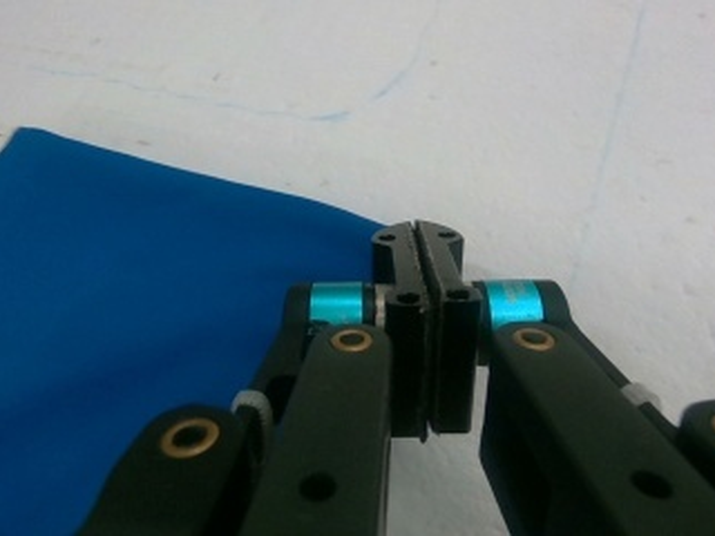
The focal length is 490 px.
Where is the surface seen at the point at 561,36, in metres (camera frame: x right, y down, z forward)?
(0.072, -0.081, 0.169)

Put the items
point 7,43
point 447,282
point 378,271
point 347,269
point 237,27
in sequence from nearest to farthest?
1. point 447,282
2. point 378,271
3. point 347,269
4. point 237,27
5. point 7,43

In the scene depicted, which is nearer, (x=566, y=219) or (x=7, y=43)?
(x=566, y=219)

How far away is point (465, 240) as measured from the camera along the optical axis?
0.457 ft

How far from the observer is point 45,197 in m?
0.173

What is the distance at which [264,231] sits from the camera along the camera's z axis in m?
0.152

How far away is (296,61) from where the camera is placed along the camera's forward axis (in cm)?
19.0

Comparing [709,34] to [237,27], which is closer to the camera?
[709,34]

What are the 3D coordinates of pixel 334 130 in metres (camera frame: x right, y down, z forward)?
(-0.008, -0.048, 0.169)

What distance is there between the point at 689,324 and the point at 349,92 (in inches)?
5.07

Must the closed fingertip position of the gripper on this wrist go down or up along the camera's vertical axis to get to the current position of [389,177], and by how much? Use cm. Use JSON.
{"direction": "up", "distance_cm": 3.5}

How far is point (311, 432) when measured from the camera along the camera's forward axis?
0.186 feet

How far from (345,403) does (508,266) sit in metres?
0.085

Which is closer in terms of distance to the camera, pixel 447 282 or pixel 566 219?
pixel 447 282

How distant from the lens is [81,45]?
8.88 inches

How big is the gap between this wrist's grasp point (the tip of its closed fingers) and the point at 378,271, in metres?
0.008

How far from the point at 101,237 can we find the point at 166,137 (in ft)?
0.157

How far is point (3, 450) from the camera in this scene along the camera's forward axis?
0.131 meters

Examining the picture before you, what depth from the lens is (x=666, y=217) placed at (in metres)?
0.131

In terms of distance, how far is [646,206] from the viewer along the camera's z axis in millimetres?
133

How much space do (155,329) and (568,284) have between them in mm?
116

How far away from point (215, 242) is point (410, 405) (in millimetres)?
90

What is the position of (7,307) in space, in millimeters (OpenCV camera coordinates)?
(-111, 12, 154)

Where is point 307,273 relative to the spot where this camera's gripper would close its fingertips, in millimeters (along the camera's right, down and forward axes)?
(-25, -5, 28)

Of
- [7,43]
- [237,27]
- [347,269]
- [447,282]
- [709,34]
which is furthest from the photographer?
[7,43]

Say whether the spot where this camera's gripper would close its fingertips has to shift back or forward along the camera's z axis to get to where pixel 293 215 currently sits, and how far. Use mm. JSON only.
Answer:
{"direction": "forward", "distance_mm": 40}

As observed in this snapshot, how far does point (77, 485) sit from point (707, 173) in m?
0.187
